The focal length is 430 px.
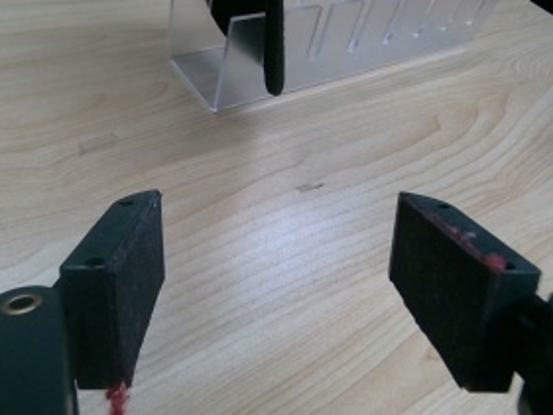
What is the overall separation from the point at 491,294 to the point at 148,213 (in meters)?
0.065

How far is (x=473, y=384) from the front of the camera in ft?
0.260

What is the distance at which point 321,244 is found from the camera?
234mm

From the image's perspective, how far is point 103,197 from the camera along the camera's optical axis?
21.2 cm

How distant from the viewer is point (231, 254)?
0.214 metres

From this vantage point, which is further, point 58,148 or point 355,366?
point 58,148

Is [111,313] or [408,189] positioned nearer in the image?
[111,313]

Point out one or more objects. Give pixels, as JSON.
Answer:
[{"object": "clear rack", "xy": [331, 30]}]

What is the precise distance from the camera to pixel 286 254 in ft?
0.734

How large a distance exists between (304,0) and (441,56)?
0.474 feet

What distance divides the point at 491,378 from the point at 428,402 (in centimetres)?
13.5

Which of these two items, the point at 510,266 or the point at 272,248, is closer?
the point at 510,266

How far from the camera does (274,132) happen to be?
10.92 inches

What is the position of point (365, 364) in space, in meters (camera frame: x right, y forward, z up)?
(0.040, 0.200, -0.072)

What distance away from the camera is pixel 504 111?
0.368m

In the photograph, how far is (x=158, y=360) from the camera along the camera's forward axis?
174mm

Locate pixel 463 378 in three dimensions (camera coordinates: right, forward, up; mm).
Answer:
(33, 80, -31)

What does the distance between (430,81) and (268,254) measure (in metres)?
0.235
